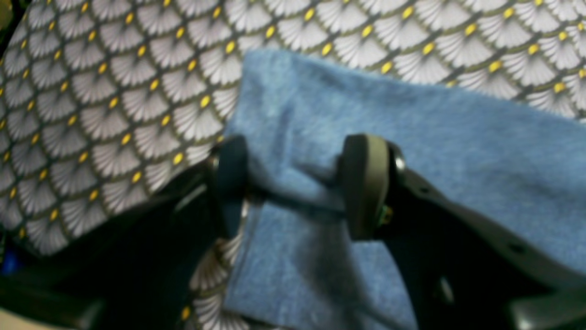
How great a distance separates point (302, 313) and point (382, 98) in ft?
0.434

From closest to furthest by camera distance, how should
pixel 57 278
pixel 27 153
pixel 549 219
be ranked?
pixel 57 278
pixel 549 219
pixel 27 153

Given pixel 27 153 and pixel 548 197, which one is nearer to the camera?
pixel 548 197

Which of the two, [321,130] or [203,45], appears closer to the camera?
[321,130]

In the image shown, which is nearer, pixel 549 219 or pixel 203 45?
pixel 549 219

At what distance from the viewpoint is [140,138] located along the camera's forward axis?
0.159 metres

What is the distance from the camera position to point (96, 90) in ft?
0.549

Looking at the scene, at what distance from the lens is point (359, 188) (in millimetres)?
91

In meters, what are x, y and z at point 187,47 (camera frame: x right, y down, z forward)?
(-0.074, -0.080, 0.166)

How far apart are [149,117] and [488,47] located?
21.7cm

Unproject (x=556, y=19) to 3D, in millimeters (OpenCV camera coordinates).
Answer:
(159, -91, 149)

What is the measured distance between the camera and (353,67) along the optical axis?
155 millimetres

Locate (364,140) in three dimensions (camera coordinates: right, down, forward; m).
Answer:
(0.025, -0.010, 0.095)

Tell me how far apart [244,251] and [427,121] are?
13.2 cm

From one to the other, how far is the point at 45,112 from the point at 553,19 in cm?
33.8

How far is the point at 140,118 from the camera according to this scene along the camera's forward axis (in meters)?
0.162

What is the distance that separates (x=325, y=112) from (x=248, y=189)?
6.5cm

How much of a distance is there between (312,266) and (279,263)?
0.060 feet

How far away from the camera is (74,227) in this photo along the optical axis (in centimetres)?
15.3

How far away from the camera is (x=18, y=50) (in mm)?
179

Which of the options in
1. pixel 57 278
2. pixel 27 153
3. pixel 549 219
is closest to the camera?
pixel 57 278

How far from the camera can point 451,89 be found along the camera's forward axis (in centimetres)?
14.9

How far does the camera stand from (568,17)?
5.87 inches
